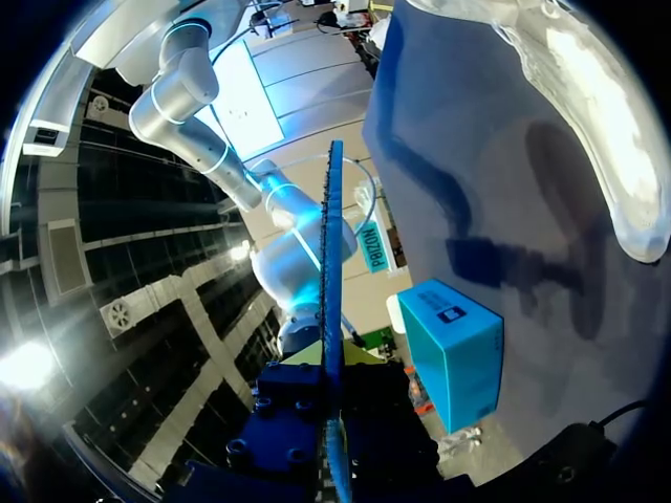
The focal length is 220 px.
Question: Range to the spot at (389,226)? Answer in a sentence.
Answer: That's 5.9 feet.

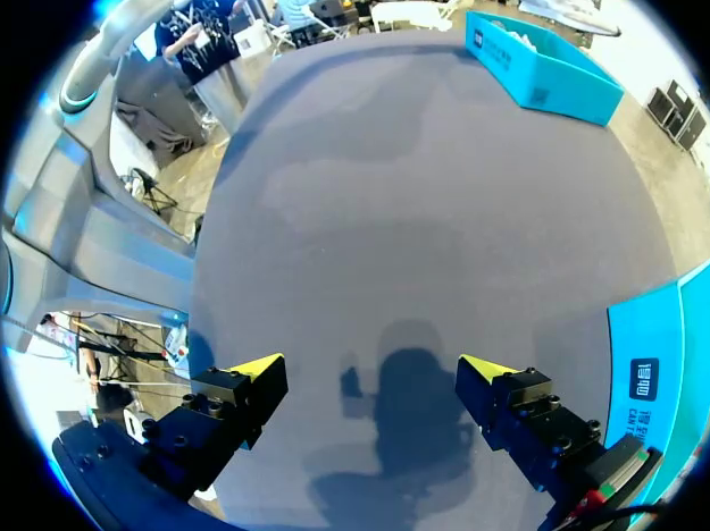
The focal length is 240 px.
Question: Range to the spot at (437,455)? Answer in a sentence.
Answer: That's 0.6 feet.

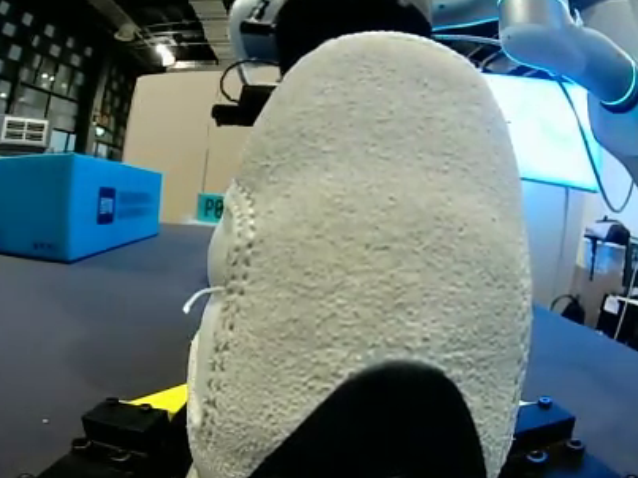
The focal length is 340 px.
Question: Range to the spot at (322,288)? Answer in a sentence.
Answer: That's 0.2 feet.

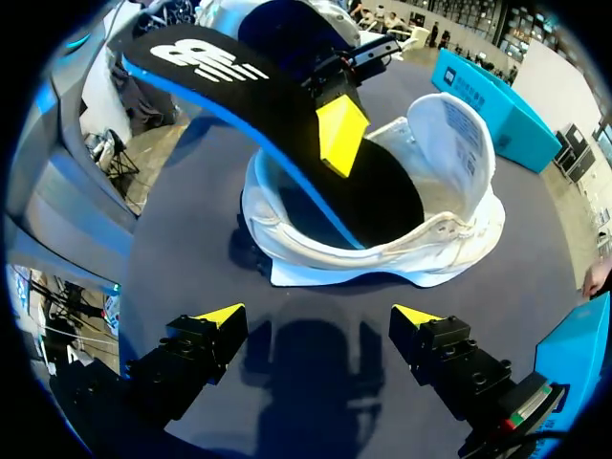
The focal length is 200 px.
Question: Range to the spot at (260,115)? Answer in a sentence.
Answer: That's 0.2 feet.

